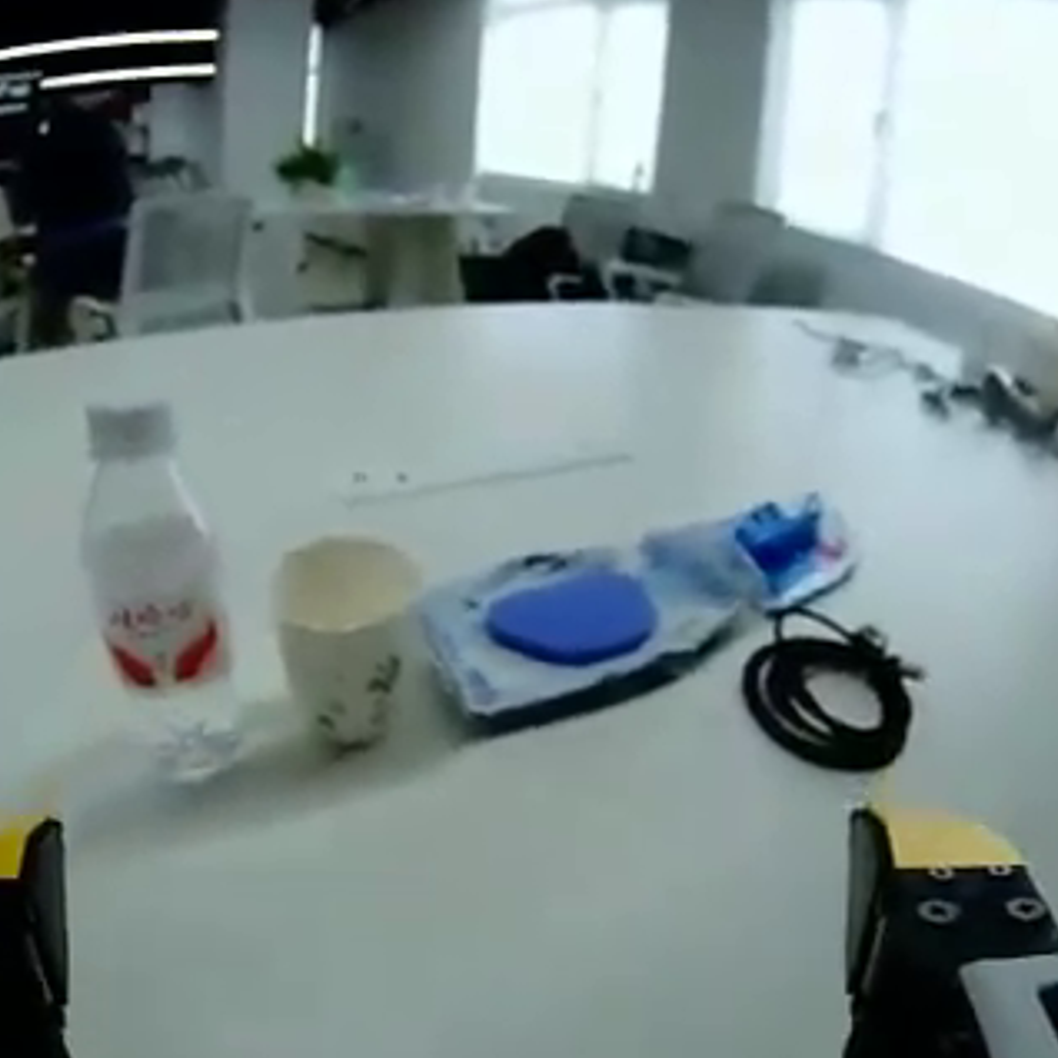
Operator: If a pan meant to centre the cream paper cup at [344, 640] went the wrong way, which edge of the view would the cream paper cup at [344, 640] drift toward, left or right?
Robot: Left
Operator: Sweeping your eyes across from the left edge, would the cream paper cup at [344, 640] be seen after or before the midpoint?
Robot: Before
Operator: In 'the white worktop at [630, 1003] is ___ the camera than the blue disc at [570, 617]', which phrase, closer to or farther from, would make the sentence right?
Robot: Closer to
